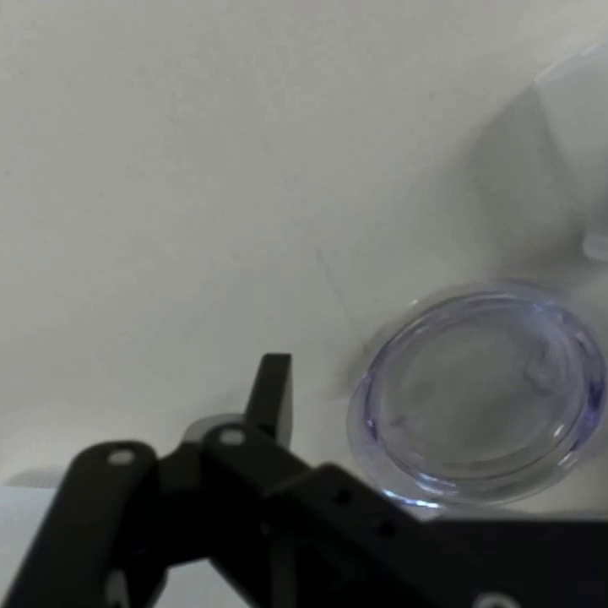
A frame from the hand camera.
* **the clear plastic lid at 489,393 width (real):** 8.3cm
